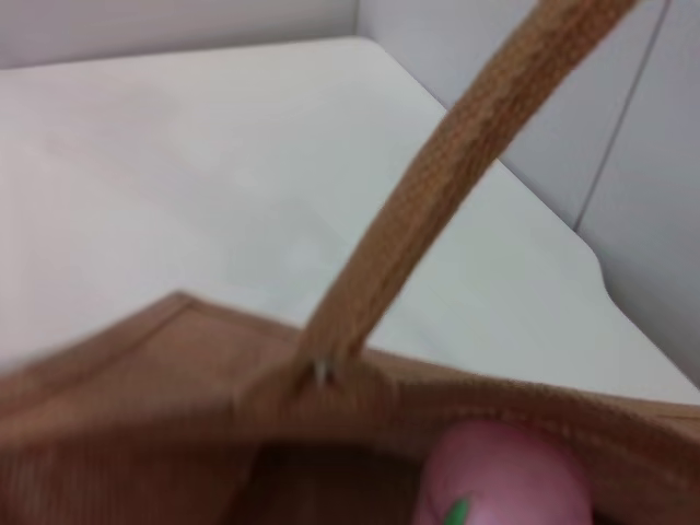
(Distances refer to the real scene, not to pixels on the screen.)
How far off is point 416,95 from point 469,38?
87 mm

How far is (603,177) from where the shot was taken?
19.22 inches

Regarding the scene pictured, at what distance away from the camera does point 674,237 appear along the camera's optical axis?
0.44 m

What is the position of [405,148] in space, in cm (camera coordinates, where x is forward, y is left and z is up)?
(58.6, -4.2, 10.3)

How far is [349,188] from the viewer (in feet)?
1.74

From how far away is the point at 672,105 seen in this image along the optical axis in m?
0.42

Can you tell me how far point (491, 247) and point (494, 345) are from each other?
9.9 centimetres

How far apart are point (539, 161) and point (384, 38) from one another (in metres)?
0.28

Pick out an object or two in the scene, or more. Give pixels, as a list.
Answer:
- peach (503,482)
- handle (438,186)

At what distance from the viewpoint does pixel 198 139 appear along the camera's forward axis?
565 millimetres

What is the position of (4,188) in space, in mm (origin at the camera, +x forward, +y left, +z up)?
(486, 256, 55)

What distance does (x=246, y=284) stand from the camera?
434 mm

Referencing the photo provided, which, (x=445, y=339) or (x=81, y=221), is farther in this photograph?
(x=81, y=221)

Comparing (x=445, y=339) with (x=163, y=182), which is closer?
(x=445, y=339)

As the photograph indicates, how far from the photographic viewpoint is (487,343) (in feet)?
1.36

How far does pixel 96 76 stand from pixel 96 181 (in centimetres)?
17.8

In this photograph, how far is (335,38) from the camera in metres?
0.76

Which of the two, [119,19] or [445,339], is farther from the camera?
[119,19]
